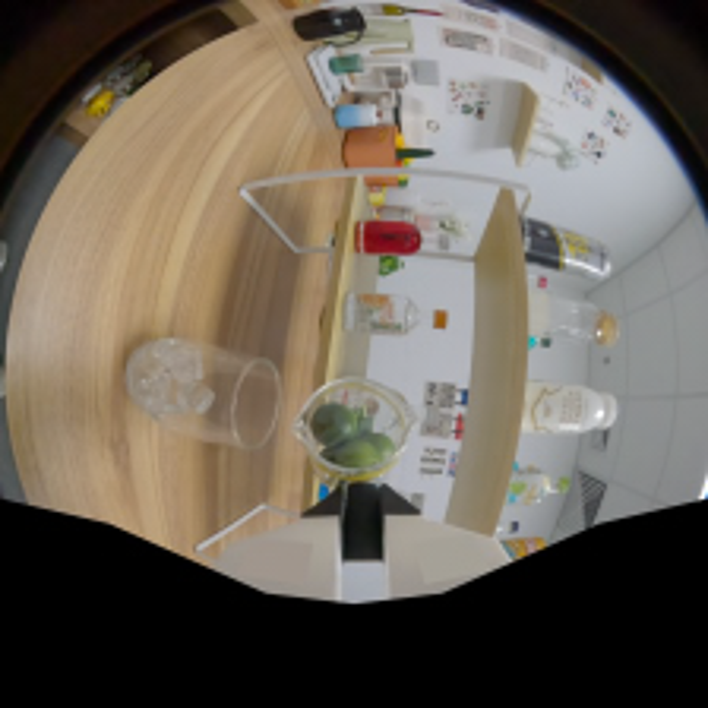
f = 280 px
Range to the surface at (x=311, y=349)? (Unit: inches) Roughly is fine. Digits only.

25

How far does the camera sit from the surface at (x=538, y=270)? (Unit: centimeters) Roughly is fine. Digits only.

171

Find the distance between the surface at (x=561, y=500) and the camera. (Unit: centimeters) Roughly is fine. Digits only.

164

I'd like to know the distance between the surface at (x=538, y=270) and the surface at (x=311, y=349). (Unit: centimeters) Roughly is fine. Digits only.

198

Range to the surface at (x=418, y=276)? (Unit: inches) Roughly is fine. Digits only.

83

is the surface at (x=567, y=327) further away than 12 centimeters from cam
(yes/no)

yes

